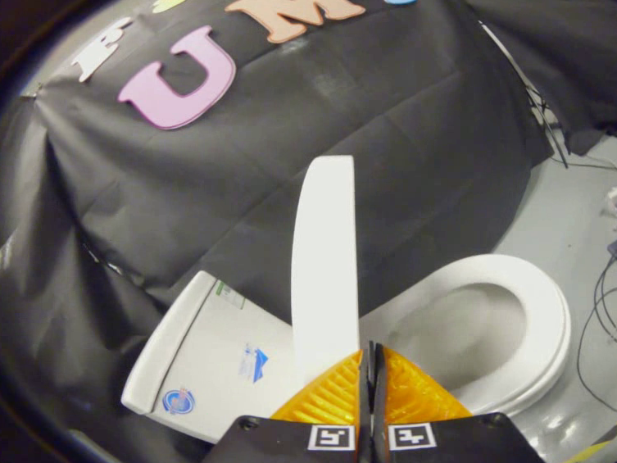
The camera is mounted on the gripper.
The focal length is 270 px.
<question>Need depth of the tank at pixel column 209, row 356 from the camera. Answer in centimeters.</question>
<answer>Estimated at 34.8 centimeters.</answer>
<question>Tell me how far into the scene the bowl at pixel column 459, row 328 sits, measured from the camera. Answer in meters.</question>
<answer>The bowl at pixel column 459, row 328 sits about 0.377 meters away.</answer>
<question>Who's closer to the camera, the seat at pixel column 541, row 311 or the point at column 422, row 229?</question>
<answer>It looks like the seat at pixel column 541, row 311 is nearer.</answer>
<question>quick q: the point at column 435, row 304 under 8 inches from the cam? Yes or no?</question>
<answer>no</answer>
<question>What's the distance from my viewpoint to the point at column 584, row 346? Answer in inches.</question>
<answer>Looks like 12.6 inches.</answer>
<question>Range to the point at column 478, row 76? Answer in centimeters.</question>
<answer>Somewhere near 61.8 centimeters.</answer>
